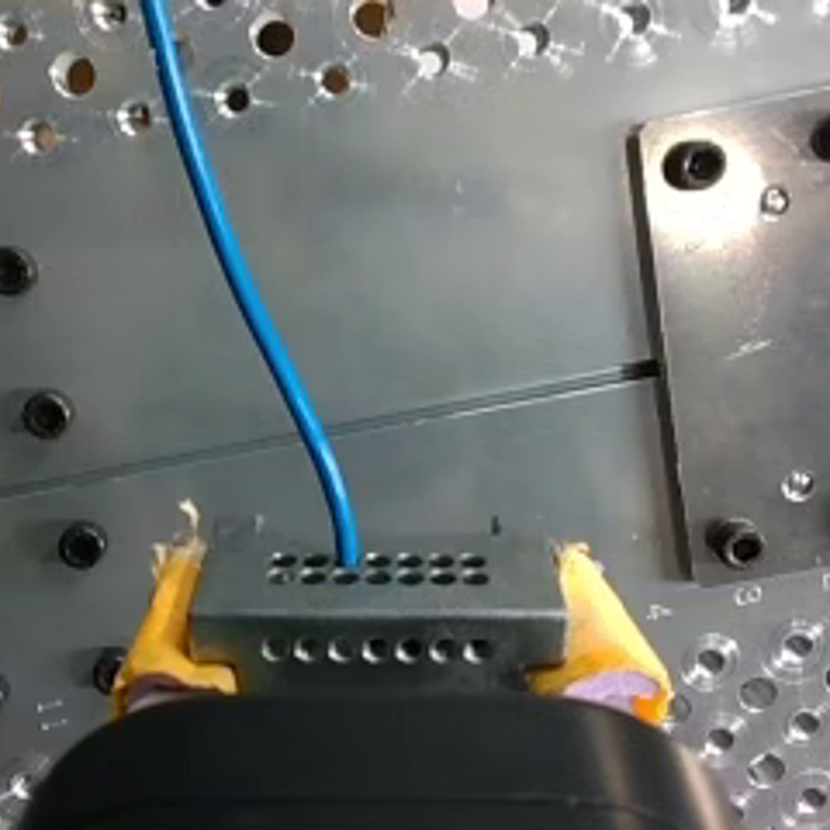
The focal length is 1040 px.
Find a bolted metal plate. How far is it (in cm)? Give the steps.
Pixel: (766, 216)
Endpoints: (756, 106), (815, 566)
Apparent size = √((815 - 756)² + (566 - 106)²) = 464 px
Real size ≈ 9.8 cm
Distance from the camera = focal length × real size / apparent size = 1040 × 9.8 / 464 = 22.0 cm
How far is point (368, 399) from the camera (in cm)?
22.3
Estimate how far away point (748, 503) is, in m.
0.227
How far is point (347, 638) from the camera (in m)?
0.107
